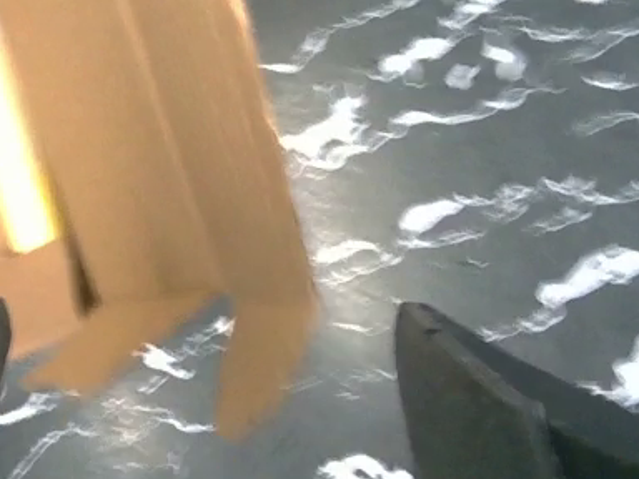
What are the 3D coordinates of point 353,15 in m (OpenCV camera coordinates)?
(0.015, -0.101, 0.329)

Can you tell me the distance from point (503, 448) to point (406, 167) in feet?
0.821

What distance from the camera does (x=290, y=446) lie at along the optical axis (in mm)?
343

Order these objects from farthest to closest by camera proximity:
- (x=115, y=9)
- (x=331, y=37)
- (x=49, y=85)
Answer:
(x=331, y=37)
(x=49, y=85)
(x=115, y=9)

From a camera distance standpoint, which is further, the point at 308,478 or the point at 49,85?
the point at 308,478

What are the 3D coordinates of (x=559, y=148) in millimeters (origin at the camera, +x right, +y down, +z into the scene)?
(110, -42, 347)

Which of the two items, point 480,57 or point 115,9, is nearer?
point 115,9

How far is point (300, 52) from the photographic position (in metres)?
0.327

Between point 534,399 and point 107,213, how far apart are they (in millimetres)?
195

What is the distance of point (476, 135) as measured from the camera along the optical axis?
0.341 meters

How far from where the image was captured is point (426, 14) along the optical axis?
1.093ft

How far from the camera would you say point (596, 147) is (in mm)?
349

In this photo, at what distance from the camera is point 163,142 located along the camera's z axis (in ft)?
0.744

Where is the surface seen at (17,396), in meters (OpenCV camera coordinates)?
(-0.141, 0.074, 0.324)

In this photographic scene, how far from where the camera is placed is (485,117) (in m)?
0.341

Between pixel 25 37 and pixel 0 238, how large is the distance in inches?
4.08

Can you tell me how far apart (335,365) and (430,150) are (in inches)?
4.28

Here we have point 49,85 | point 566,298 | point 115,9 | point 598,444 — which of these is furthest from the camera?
point 566,298

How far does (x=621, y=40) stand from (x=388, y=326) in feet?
0.556

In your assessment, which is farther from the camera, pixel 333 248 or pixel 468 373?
pixel 333 248

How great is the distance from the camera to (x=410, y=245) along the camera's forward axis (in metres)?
0.342

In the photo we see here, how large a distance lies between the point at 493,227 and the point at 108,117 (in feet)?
0.620

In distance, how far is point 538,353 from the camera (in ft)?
1.163
